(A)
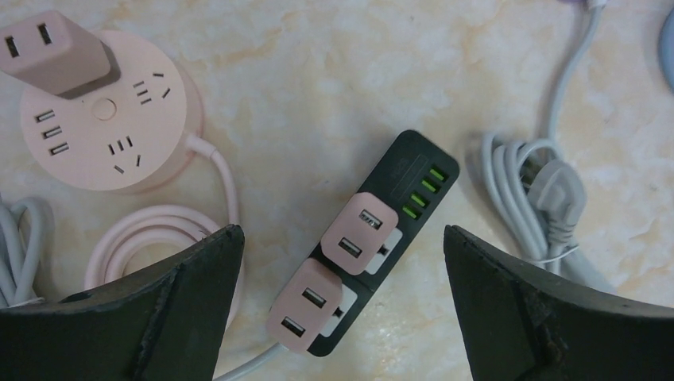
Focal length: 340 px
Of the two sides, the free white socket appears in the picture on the left.
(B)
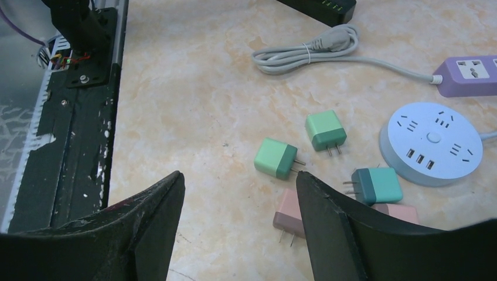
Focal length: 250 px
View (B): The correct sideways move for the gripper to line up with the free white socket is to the right.
